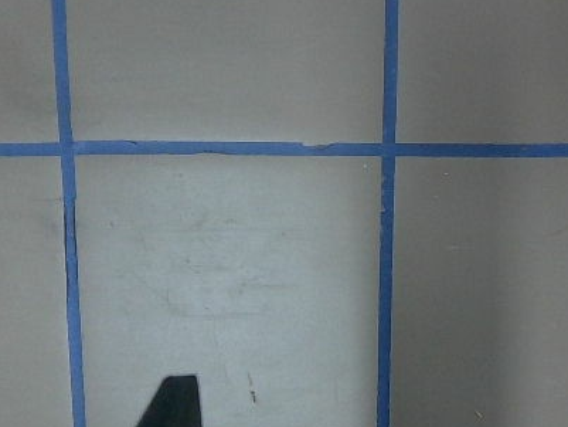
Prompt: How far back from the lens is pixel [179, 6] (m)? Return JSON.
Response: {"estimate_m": 0.493}

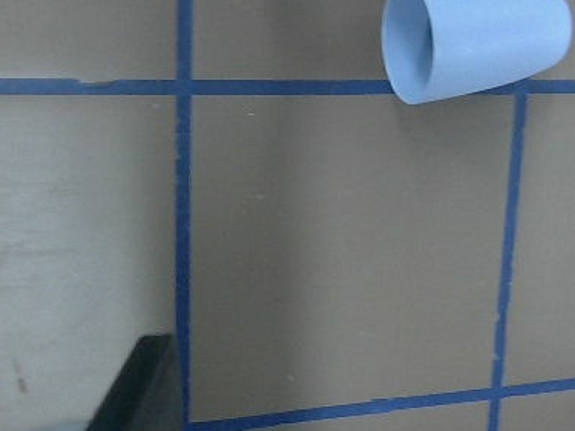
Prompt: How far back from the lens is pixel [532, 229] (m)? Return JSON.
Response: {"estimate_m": 0.523}

